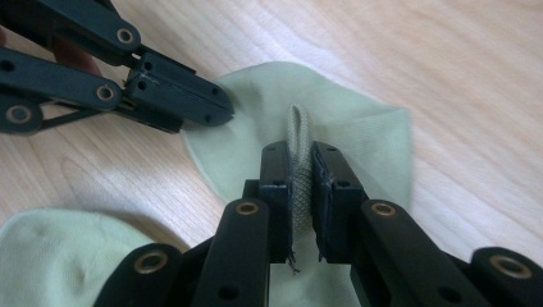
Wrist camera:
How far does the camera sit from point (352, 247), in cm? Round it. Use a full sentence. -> Point (352, 247) lies at roughly 8 cm from the camera.
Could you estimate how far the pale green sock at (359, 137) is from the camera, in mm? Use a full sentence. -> From the viewpoint of this photo, the pale green sock at (359, 137) is 110 mm away.
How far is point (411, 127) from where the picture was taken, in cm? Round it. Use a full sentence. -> The depth of point (411, 127) is 13 cm.
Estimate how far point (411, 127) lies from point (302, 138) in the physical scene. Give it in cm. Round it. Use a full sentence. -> The vector from point (302, 138) to point (411, 127) has a length of 6 cm.
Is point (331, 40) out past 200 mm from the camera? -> no
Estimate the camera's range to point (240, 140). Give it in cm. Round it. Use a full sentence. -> Relative to the camera, point (240, 140) sits at a depth of 12 cm.
